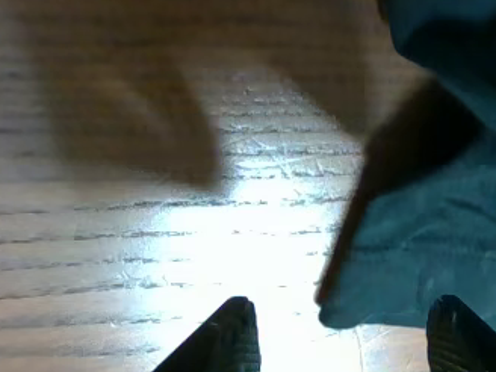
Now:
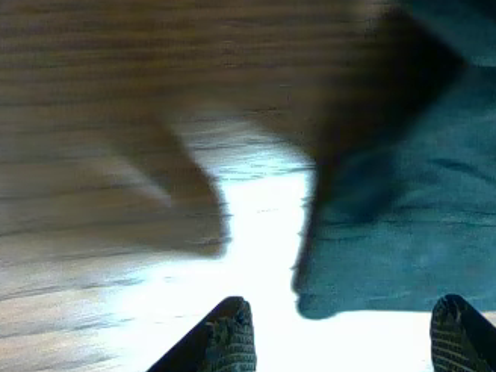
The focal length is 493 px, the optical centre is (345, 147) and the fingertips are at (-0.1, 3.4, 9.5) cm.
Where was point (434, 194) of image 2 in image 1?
[447, 228]
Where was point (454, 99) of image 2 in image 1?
[473, 153]
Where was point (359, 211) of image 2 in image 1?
[383, 239]
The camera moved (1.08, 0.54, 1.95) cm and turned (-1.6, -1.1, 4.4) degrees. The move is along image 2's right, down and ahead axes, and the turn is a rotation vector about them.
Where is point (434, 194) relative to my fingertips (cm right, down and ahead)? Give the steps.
Same point in image 1: (447, 228)
Lens distortion: small
With the camera's turn undone = (447, 228) rotated by (1.6, 1.1, -4.4) degrees = (462, 206)
Disparity in x = 462 − 434 = 28 px
Pixels from centre = 462 − 345 = 117 px
Depth = (focal length × move right − pixels from centre × move ahead) / disparity = (493 × 1.08 − 117 × 1.95) / 28 = (532.44 − 228.15) / 28 = 304.29 / 28 = 10.9 cm
Right of the camera = (x − centre x) × depth / focal length = (434 − 345) × 10.9 / 493 = 2.0 cm
Down from the camera = (y − centre y) × depth / focal length = (194 − 147) × 10.9 / 493 = 1.0 cm
Offset = (right, down, depth) − fingertips = (2.0, 1.0, 10.9) − (-0.1, 3.4, 9.5) = (2.1, -2.4, 1.4) cm
Between the fingers? no
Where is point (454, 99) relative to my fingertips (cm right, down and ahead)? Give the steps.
Same point in image 1: (473, 153)
Lens distortion: small
With the camera's turn undone = (473, 153) rotated by (1.6, 1.1, -4.4) degrees = (483, 129)
Disparity in y = 129 − 99 = 30 px
Pixels from centre = 129 − 147 = -18 px
Depth = (focal length × move down − pixels from centre × move ahead) / disparity = (493 × 0.54 − (-18) × 1.95) / 30 = (266.22 − (-35.1)) / 30 = 301.32 / 30 = 10.0 cm
Right of the camera = (x − centre x) × depth / focal length = (454 − 345) × 10.0 / 493 = 2.2 cm
Down from the camera = (y − centre y) × depth / focal length = (99 − 147) × 10.0 / 493 = -1.0 cm
Offset = (right, down, depth) − fingertips = (2.2, -1.0, 10.0) − (-0.1, 3.4, 9.5) = (2.3, -4.4, 0.5) cm
Between the fingers? no
